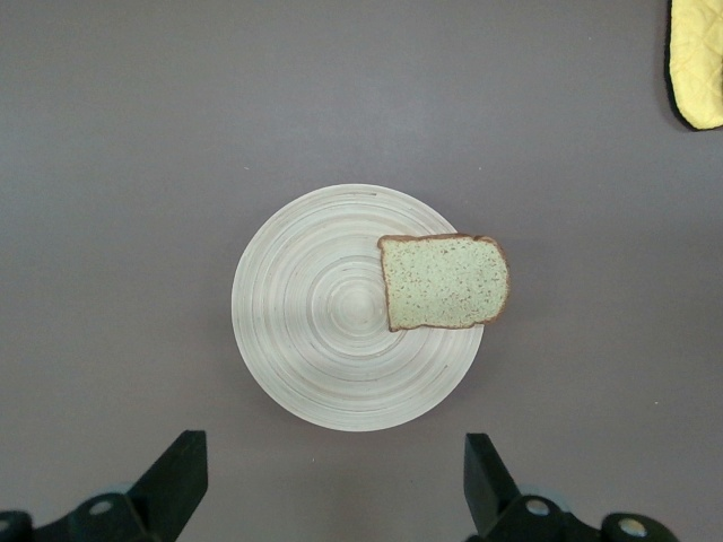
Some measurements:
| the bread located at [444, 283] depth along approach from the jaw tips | 33.4 centimetres |
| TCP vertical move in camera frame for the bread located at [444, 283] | Up |
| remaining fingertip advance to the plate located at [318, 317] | 37.8 centimetres |
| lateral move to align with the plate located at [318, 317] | Left 4.9 centimetres |
